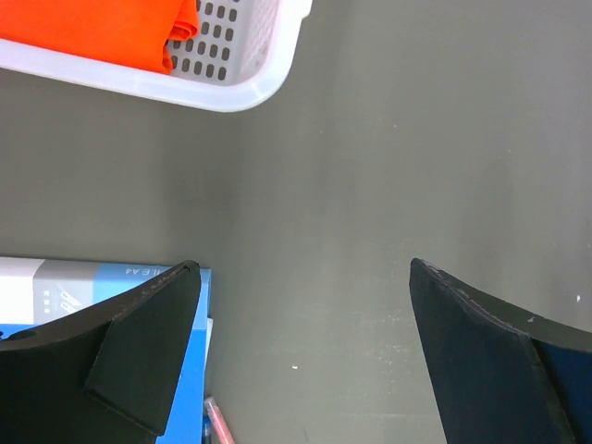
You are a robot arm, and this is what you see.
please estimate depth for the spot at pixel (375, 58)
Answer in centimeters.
30.9 cm
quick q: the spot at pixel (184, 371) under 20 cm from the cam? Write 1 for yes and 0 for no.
0
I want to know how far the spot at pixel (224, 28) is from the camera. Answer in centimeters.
28.6 cm
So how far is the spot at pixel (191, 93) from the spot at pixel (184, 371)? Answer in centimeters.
21.1 cm
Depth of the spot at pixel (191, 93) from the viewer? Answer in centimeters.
19.1 cm
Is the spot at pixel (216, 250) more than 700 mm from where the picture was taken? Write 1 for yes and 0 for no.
0
